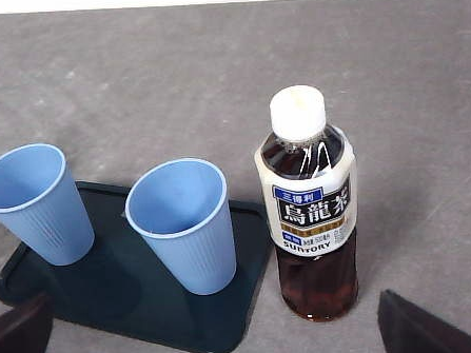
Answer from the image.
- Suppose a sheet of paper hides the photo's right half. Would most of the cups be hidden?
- no
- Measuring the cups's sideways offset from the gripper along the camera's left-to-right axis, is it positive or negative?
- negative
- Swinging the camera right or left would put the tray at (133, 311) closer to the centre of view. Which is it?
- left
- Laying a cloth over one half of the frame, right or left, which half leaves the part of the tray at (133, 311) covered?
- left
